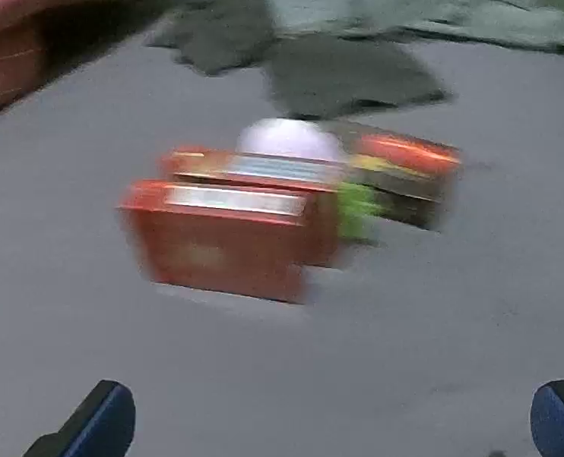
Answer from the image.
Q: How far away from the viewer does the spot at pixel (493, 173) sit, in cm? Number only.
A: 29.1
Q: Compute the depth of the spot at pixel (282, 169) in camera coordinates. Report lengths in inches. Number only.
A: 8.8
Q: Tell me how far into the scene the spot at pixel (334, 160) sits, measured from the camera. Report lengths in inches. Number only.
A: 9.5
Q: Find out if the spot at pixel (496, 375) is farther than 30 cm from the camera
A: No.
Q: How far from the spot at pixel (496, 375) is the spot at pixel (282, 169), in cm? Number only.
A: 14.1
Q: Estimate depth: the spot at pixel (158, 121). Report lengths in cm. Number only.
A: 37.8
